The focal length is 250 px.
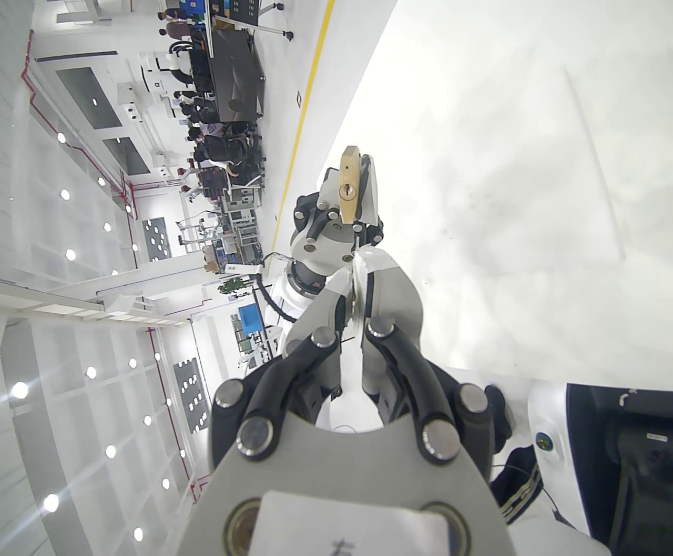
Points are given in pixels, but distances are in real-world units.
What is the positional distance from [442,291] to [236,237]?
19.209ft

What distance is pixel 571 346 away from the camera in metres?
0.282

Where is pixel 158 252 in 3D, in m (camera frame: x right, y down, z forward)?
(-4.421, -0.334, 5.907)

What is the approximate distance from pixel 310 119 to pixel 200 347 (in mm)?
5794

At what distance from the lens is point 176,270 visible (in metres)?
4.822

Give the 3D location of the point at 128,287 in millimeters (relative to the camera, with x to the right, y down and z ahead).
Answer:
(-3941, 399, 4451)

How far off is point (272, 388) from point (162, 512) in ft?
22.396

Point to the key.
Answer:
(357, 282)

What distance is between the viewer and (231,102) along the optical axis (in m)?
3.713

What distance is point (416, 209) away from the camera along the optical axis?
454 mm

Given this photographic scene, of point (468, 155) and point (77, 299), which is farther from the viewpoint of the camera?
point (77, 299)

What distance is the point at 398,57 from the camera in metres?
0.398

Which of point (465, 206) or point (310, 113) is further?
point (310, 113)

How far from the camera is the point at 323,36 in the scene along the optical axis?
1871 mm

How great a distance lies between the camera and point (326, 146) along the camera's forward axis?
2227 millimetres

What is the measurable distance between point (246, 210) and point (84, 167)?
3248mm

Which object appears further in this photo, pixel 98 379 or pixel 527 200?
pixel 98 379

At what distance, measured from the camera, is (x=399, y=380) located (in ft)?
0.254
